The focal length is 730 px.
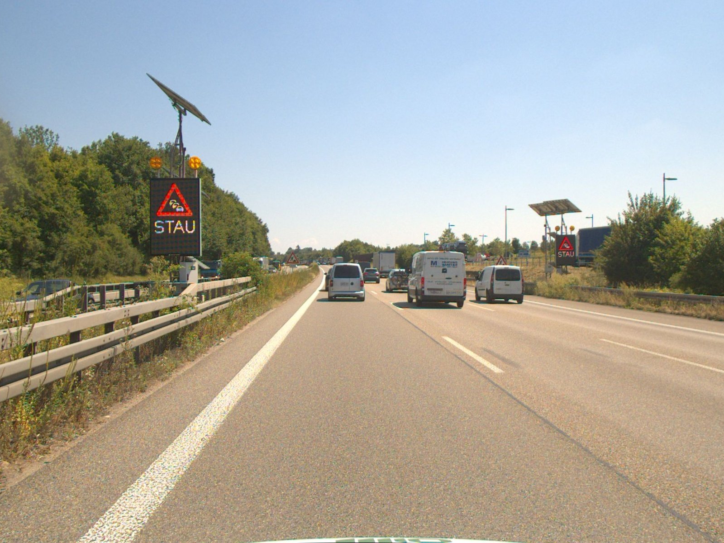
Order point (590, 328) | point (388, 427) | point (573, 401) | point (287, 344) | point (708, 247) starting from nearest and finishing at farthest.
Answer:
point (388, 427) < point (573, 401) < point (287, 344) < point (590, 328) < point (708, 247)

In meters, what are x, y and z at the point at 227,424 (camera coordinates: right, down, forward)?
(-1.36, 1.48, 7.38)

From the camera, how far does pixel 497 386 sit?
1010 cm

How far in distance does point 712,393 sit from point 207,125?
16.6 metres

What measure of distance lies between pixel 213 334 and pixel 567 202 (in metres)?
39.5

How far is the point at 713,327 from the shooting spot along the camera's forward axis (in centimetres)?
2203

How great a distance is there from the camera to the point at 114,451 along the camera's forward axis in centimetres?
625

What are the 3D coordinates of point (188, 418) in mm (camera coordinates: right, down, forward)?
(-1820, 1477, 7676)

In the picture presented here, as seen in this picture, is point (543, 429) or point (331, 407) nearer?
point (543, 429)

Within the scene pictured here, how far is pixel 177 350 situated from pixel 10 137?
219ft

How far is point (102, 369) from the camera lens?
9084 mm

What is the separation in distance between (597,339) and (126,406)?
12.4m

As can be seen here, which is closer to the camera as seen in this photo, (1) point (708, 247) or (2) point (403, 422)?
(2) point (403, 422)

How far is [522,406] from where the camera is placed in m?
8.58

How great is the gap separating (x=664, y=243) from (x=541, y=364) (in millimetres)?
31848

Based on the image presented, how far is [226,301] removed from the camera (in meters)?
20.0

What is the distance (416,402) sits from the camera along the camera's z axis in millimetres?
8798

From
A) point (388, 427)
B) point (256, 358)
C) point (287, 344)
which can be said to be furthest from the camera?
point (287, 344)

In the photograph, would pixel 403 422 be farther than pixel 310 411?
No

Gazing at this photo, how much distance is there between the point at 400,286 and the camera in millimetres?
47853

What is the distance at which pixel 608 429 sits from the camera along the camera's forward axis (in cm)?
741

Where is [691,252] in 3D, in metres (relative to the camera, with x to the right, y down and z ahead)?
(15.25, -0.82, 33.97)

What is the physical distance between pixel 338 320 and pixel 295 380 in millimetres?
12740
